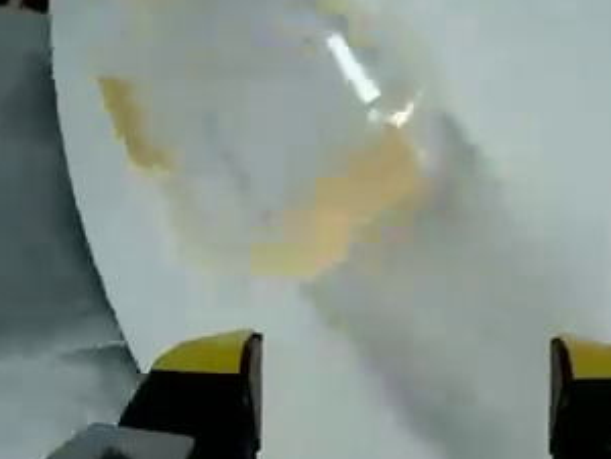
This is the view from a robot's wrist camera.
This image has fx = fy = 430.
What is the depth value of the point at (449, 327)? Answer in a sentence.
The point at (449, 327) has a depth from the camera of 18.6 cm.

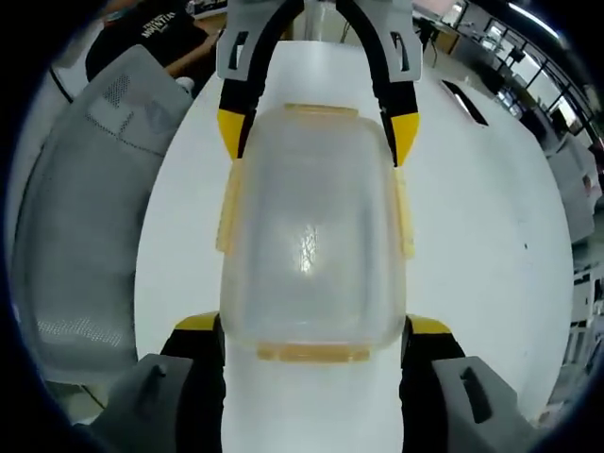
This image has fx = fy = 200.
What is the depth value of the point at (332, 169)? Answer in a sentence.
The point at (332, 169) has a depth from the camera of 18.4 cm.

